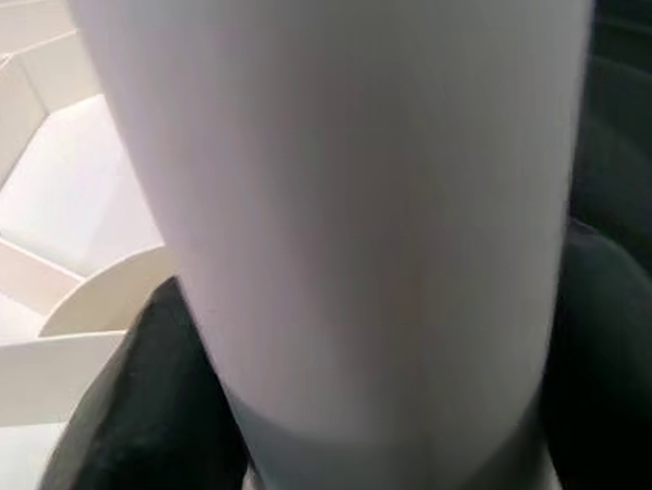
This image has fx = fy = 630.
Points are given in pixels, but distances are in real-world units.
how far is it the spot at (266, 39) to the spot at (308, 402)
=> 3.1 cm
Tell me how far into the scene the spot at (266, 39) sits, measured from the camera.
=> 4.5 cm
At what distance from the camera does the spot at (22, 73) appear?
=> 26.5 cm
